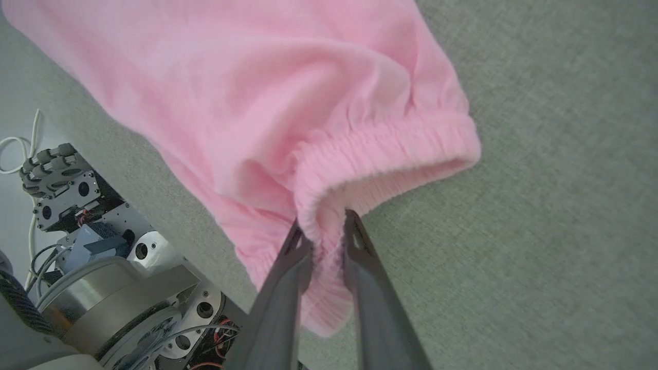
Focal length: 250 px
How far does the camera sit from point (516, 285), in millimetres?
109 mm
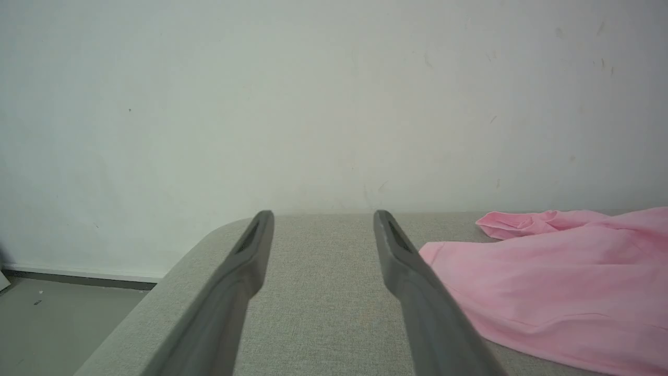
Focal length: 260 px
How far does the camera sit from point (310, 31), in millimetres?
448 mm
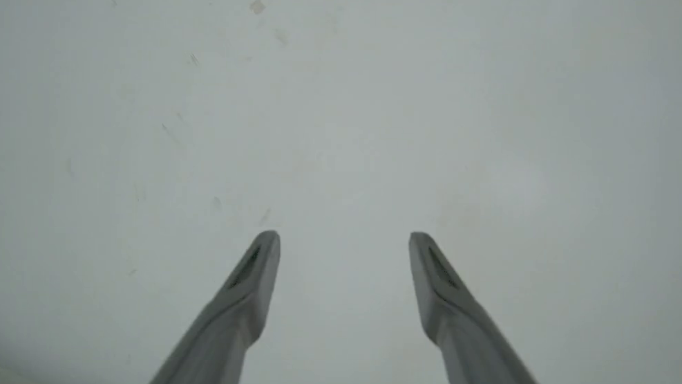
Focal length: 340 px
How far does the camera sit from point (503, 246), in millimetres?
419 mm
